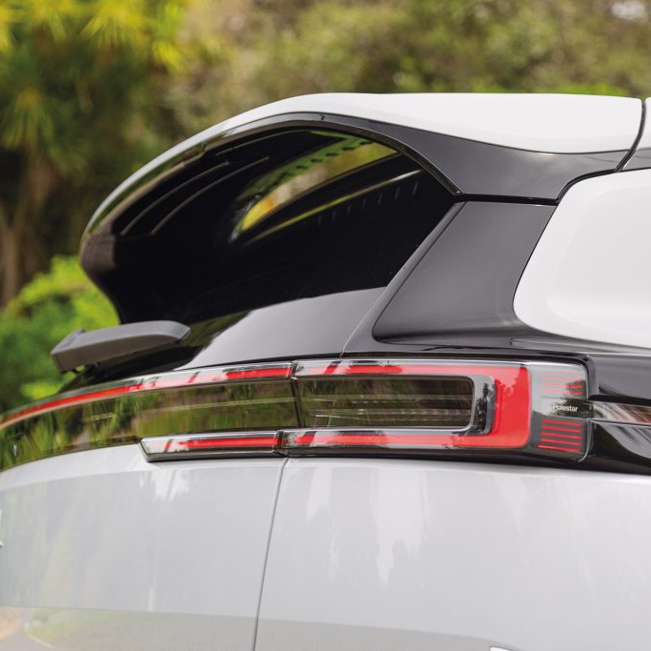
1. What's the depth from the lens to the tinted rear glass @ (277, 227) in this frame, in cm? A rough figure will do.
It's about 221 centimeters away.
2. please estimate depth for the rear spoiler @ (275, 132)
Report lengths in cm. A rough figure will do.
It's roughly 203 centimeters from the lens.
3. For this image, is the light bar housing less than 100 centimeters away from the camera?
Nope.
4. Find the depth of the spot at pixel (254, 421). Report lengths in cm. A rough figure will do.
Somewhere near 184 centimeters.
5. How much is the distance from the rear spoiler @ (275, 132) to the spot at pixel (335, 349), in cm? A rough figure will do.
The distance is about 40 centimeters.
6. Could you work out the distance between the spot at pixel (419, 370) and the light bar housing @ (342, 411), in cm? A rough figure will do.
Best guess: 12 centimeters.
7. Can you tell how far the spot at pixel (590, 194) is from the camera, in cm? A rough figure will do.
Somewhere near 174 centimeters.
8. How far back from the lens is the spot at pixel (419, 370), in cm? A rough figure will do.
Approximately 170 centimeters.
